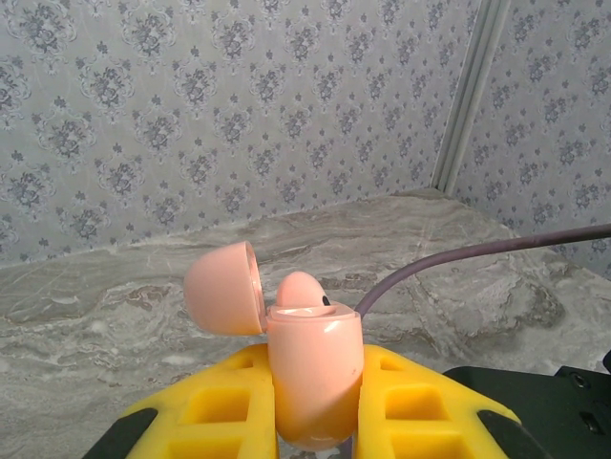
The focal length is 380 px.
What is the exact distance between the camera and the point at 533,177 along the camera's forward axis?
2.521 feet

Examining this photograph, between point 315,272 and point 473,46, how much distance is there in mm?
612

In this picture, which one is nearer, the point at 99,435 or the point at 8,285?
the point at 99,435

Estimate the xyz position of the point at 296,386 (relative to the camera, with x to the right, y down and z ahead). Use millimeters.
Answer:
(-3, 30, 71)

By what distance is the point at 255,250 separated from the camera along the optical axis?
60.1 cm

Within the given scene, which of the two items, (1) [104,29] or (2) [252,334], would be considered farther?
(1) [104,29]

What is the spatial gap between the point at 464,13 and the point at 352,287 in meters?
0.61

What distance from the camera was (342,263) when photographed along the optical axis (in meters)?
0.59

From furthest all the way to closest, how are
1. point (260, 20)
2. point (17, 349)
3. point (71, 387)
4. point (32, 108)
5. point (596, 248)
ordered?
point (596, 248)
point (260, 20)
point (32, 108)
point (17, 349)
point (71, 387)

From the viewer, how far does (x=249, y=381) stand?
0.07m

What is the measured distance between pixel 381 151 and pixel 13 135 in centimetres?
62.8

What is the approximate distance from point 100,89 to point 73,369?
1.135 ft

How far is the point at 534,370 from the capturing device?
1.441ft

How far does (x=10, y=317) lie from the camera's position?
42.9cm

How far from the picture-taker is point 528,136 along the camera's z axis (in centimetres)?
76.1

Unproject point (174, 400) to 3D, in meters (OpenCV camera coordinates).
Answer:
(-0.024, 0.030, 0.065)

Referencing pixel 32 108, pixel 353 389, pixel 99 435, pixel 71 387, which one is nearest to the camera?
pixel 353 389

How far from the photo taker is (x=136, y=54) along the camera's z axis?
0.49 metres

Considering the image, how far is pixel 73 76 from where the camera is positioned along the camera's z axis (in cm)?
46.6

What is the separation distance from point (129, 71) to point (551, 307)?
68.2 centimetres

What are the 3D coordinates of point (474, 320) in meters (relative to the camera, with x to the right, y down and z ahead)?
(0.222, 0.123, 0.505)

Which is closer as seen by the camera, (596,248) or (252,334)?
(252,334)

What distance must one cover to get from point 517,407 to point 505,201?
80.0 cm
